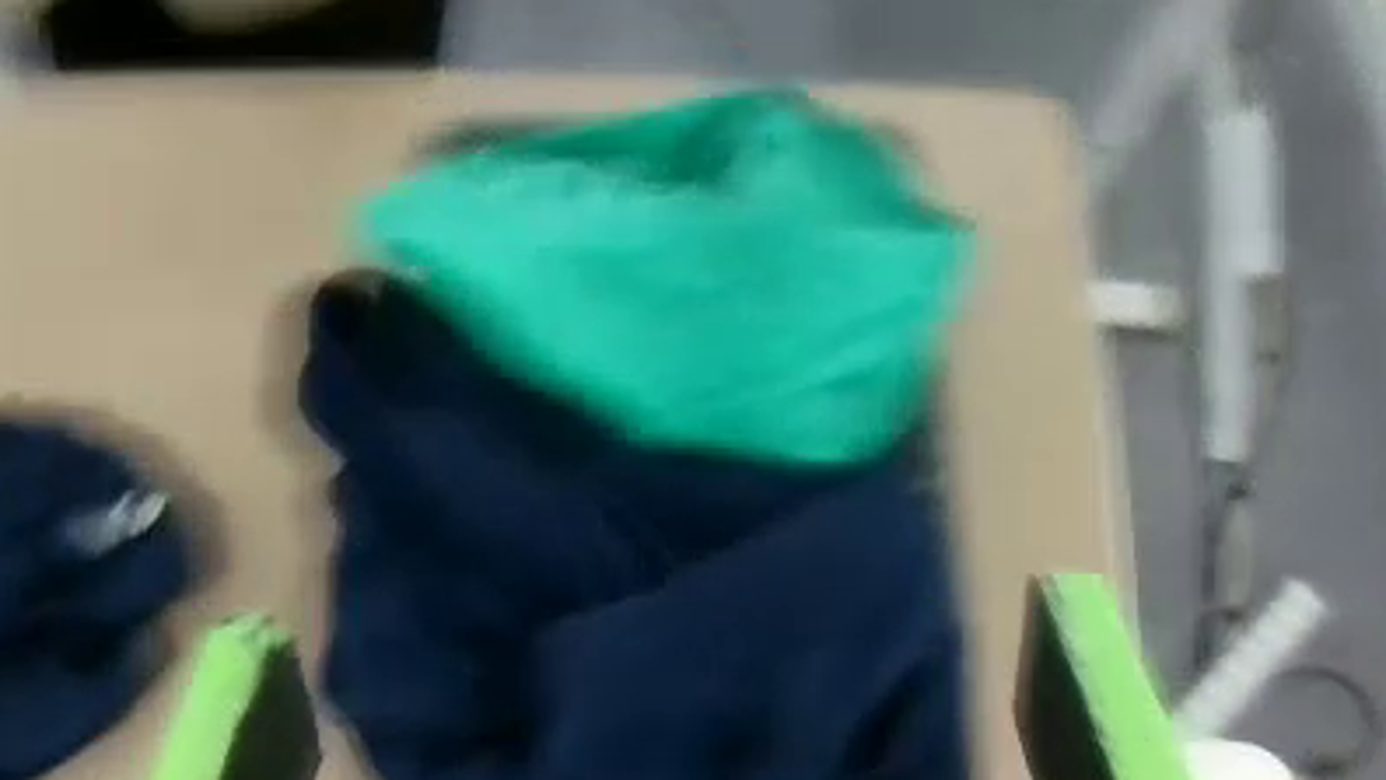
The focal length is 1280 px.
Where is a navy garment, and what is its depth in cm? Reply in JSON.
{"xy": [663, 669], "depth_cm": 42.5}
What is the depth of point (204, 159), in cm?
67.1
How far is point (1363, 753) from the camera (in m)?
1.451
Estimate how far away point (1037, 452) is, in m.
0.637
